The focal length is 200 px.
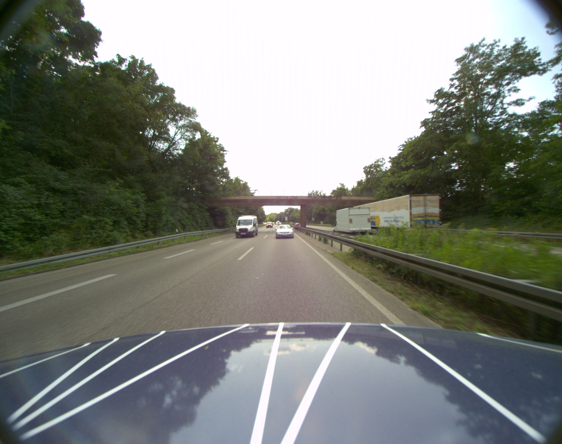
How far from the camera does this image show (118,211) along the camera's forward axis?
1444cm

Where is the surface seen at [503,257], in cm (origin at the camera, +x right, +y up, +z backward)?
(420, -63, -374)

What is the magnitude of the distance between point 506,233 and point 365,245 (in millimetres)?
15630

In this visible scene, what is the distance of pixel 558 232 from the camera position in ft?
42.0

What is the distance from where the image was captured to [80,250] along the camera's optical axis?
10.9 metres

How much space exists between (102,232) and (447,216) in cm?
2427

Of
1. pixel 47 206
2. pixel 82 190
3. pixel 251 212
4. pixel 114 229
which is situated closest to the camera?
pixel 47 206

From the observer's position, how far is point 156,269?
7.75m

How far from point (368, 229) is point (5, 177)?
884 inches

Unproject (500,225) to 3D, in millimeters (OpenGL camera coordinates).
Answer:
(20460, -121, -18521)

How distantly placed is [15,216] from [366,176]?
55.8m

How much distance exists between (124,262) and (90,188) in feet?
22.4

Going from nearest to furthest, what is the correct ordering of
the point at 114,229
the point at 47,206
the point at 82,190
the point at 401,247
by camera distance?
1. the point at 401,247
2. the point at 47,206
3. the point at 82,190
4. the point at 114,229

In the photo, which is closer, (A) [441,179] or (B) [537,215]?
(B) [537,215]

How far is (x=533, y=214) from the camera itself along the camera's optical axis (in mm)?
16685

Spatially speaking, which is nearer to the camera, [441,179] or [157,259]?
[157,259]

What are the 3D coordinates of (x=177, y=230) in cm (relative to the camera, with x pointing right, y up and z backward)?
(-1156, -68, -2172)

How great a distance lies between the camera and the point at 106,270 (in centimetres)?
764

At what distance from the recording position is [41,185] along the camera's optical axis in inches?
400

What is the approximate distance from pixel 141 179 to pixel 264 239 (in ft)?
42.9

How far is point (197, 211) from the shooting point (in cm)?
2677

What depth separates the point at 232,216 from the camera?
47240 millimetres

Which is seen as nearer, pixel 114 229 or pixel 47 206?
pixel 47 206
